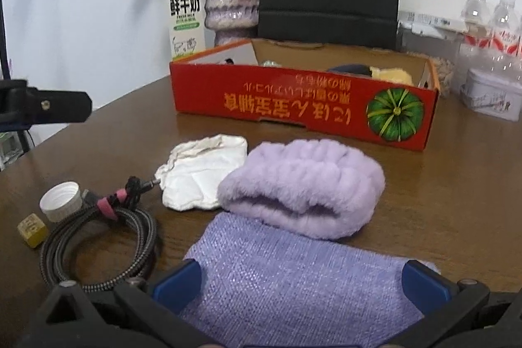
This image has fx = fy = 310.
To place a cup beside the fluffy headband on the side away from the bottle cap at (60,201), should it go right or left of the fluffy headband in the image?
right
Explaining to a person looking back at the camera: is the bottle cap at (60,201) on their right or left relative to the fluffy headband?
right
